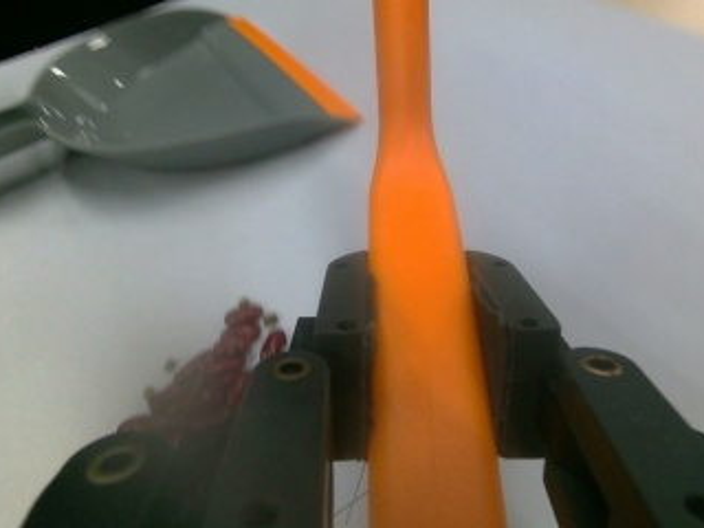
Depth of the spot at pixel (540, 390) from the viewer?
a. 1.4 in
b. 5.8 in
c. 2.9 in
c
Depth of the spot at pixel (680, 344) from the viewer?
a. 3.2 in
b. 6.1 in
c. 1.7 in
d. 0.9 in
b
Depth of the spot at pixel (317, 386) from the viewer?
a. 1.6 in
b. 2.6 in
b
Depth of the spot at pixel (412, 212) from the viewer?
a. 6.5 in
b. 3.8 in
b
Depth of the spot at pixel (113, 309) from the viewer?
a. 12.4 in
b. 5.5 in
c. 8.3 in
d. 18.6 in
c
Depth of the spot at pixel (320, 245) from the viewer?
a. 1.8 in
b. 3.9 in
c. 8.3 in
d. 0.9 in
c
